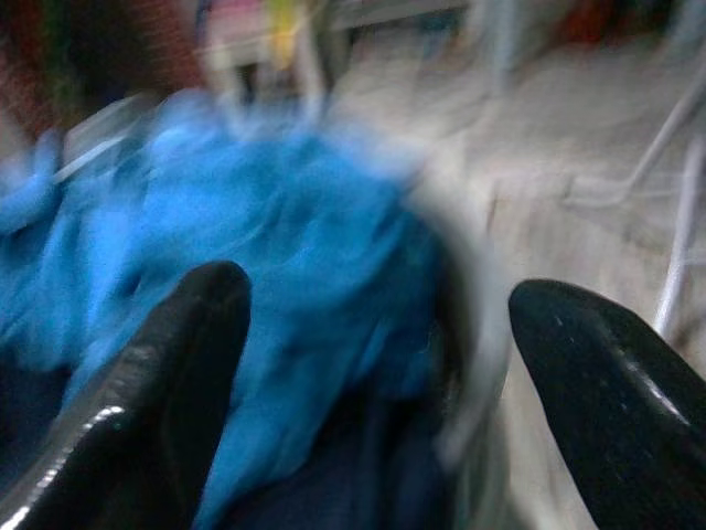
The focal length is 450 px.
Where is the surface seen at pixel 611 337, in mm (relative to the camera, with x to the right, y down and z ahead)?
(40, 11, 69)

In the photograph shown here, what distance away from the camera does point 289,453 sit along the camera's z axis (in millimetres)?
169

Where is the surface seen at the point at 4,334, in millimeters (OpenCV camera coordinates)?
(-180, 35, 227)

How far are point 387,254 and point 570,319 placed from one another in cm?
12.6

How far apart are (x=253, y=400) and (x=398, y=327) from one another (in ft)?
0.258

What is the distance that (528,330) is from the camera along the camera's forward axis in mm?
95

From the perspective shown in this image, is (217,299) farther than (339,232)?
No

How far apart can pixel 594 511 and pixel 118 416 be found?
2.96 inches

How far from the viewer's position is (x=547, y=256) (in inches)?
41.95

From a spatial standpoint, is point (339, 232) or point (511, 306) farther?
point (339, 232)

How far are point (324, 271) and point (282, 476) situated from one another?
0.081 meters

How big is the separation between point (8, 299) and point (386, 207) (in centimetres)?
20.6

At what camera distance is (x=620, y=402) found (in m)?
0.065

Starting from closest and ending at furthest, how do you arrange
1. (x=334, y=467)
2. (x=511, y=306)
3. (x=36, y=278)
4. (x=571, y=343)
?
1. (x=571, y=343)
2. (x=511, y=306)
3. (x=334, y=467)
4. (x=36, y=278)

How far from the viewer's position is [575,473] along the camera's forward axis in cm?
7.9

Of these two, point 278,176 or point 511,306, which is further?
point 278,176

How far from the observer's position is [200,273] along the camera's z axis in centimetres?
8.9

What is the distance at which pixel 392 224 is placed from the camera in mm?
205

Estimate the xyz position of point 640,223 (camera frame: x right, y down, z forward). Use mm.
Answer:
(697, -103, 1086)

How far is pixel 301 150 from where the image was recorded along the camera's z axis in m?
0.226

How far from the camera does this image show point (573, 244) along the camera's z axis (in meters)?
1.080

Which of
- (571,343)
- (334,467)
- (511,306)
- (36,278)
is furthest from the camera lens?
(36,278)

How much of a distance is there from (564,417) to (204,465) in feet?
0.213
